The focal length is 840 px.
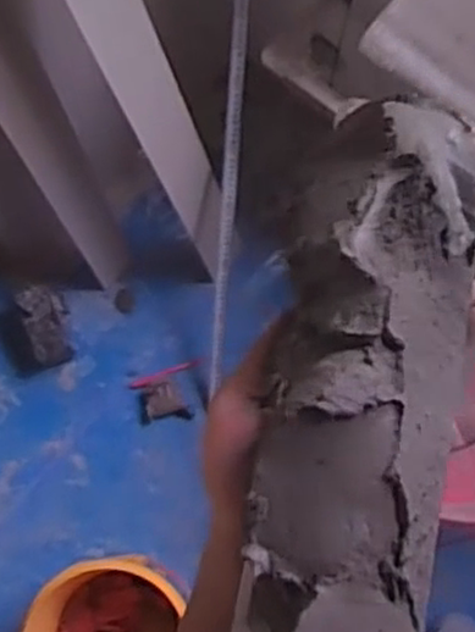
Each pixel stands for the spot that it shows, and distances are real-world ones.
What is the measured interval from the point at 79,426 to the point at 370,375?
1150mm

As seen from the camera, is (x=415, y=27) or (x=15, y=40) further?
(x=15, y=40)

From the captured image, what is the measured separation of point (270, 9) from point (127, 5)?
39.2cm

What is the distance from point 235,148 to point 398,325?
88.6 centimetres

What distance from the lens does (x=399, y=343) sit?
0.395 m

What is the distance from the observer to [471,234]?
433 millimetres

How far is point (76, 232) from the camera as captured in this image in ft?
4.291

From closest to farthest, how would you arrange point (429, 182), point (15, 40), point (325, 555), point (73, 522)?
point (325, 555) < point (429, 182) < point (15, 40) < point (73, 522)

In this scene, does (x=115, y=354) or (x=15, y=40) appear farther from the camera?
(x=115, y=354)

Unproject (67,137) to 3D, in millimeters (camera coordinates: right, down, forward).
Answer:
(-235, -248, 1143)

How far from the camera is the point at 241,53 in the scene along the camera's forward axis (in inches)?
46.16

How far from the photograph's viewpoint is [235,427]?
435 mm

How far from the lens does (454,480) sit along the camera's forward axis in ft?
3.718

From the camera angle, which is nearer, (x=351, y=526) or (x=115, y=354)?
(x=351, y=526)

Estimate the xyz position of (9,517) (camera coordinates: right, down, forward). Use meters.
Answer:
(-0.393, 0.346, 1.453)

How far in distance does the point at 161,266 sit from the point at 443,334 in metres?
1.189

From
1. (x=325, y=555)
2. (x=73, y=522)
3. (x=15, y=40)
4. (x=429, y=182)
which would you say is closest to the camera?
(x=325, y=555)

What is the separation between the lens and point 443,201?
1.401 ft

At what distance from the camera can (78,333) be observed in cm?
147.1

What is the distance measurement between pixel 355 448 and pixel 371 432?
0.010 meters

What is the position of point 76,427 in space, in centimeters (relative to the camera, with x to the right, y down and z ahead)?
(-28.3, 19.4, 147.3)

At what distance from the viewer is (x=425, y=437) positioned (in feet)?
1.309

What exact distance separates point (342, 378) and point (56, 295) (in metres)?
1.159
